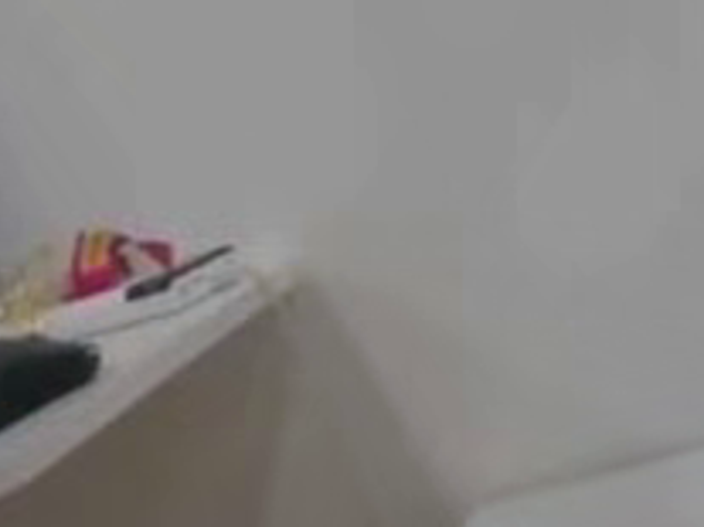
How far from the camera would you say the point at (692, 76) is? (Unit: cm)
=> The point at (692, 76) has a depth from the camera of 67.6 centimetres.
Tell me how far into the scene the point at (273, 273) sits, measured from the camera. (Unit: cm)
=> Looking through the camera, the point at (273, 273) is about 77.5 centimetres away.
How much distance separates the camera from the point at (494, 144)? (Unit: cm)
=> By my estimate, the point at (494, 144) is 72.5 centimetres from the camera.
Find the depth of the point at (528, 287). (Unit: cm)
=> The range from the camera to the point at (528, 287) is 73.8 centimetres.
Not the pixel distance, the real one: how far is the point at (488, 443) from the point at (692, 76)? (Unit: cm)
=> In the real scene, the point at (488, 443) and the point at (692, 76) are separated by 28.5 centimetres, point to point.
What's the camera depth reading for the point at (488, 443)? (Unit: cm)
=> From where the picture was taken, the point at (488, 443) is about 77.1 centimetres away.
